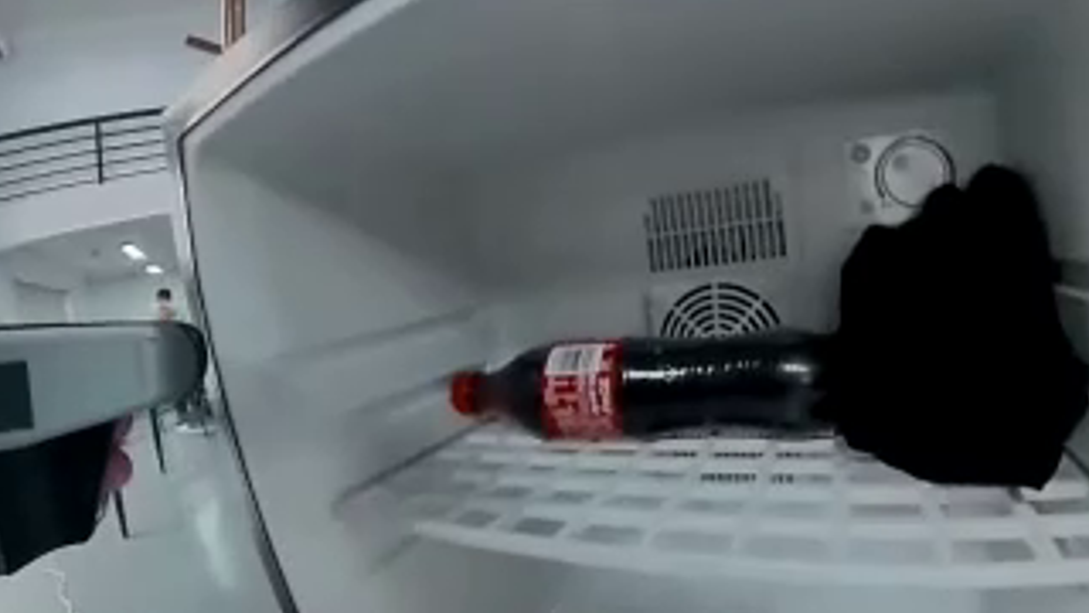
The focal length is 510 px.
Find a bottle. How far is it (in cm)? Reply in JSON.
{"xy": [764, 383], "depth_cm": 25.5}
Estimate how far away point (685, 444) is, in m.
0.277
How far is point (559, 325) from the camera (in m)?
0.365
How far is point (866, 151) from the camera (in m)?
0.263
